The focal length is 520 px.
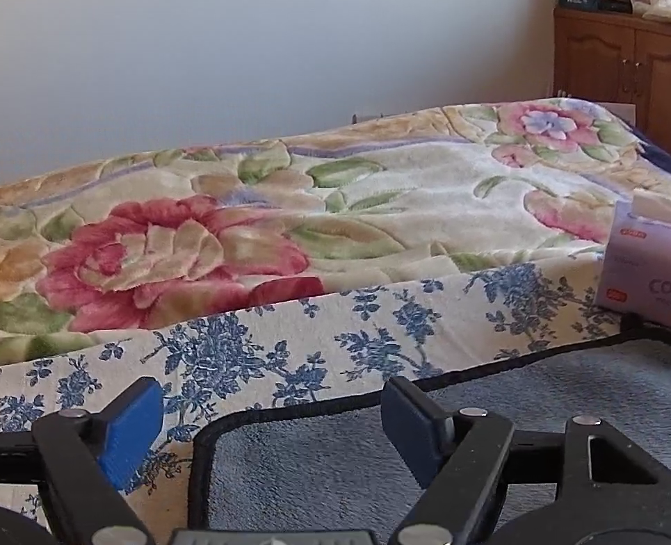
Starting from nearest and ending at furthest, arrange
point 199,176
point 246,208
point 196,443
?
point 196,443 < point 246,208 < point 199,176

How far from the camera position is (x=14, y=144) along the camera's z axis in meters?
1.294

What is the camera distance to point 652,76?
123.3cm

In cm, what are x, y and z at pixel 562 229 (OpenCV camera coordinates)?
(24.4, -4.5, 51.7)

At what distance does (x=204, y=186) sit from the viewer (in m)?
0.636

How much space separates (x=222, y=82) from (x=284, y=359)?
1.270 m

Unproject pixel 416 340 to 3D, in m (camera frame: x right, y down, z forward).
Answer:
(0.054, 0.045, 0.339)

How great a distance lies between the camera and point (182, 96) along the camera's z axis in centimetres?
139.1

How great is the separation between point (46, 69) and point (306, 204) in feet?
3.670

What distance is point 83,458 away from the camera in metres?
0.077

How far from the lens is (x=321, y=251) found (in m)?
0.508

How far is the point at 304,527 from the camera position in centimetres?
20.1

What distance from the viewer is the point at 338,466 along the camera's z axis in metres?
0.234

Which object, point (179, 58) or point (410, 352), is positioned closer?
point (410, 352)

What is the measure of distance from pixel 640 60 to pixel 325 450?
155.4 cm

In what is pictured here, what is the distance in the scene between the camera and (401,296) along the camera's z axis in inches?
14.74

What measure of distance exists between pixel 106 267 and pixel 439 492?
473 mm

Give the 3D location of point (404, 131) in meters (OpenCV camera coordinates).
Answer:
(0.107, -0.213, 0.766)

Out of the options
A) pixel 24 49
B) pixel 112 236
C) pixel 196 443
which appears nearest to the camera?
pixel 196 443

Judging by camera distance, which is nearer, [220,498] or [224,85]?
[220,498]

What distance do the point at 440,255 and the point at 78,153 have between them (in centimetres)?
129.9

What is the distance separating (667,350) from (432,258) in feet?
0.709

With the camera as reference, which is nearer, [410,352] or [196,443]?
[196,443]
